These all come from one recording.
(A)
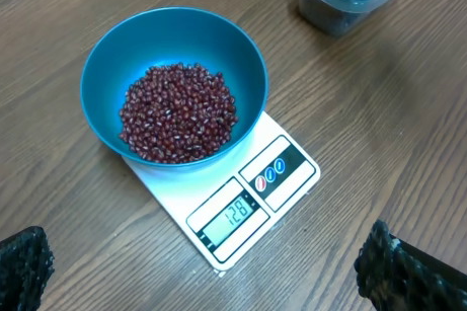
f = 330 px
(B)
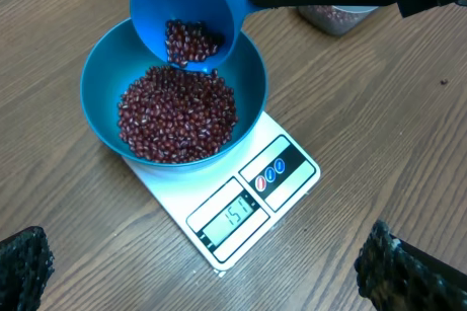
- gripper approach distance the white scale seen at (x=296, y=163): 230 millimeters.
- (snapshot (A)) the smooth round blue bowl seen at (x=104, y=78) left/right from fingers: Left 105 millimeters.
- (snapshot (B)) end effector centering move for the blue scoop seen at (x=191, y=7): Left 15 millimeters; up 46 millimeters.
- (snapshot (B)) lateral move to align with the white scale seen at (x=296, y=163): Right 91 millimeters.
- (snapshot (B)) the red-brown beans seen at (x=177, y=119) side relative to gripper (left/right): Left.
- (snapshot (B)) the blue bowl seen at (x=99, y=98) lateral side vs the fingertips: Left.
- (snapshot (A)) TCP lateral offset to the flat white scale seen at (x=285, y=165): Right 78 millimeters.
